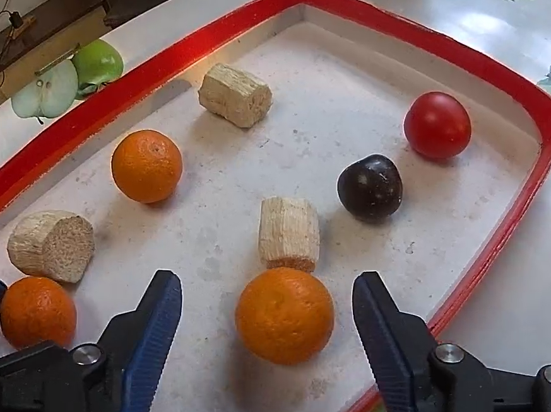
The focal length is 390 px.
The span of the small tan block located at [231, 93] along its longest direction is 3.9 cm.
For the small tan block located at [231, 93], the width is 2.7 cm.
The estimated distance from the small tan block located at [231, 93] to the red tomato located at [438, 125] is 10.4 cm.
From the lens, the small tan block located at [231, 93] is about 19.8 cm away.
